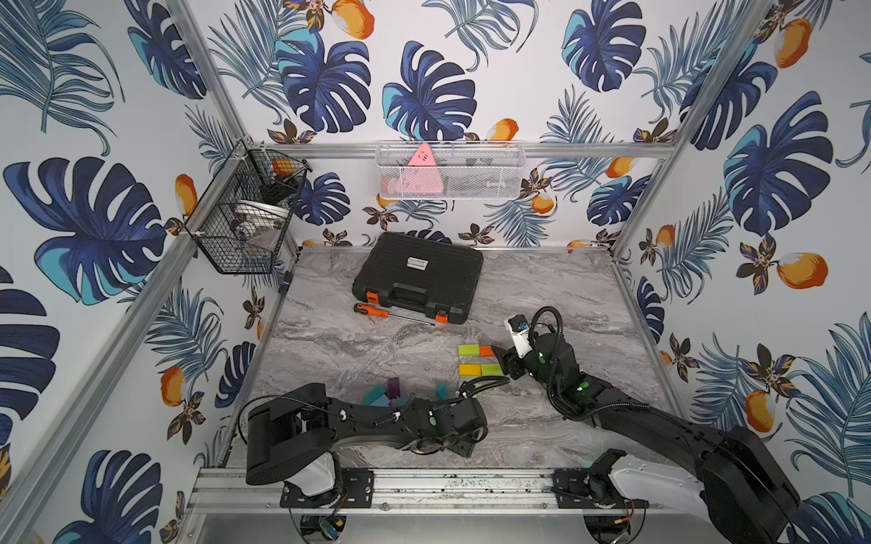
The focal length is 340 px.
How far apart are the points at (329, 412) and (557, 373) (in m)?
0.409
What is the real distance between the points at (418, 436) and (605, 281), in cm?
88.7
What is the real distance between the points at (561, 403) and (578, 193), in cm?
72.9
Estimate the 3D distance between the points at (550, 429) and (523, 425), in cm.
6.9
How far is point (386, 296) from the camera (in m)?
1.029
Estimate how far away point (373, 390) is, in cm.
90.7
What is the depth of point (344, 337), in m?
1.010
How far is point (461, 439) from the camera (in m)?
0.735
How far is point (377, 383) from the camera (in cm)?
92.3
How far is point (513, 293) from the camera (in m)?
1.119
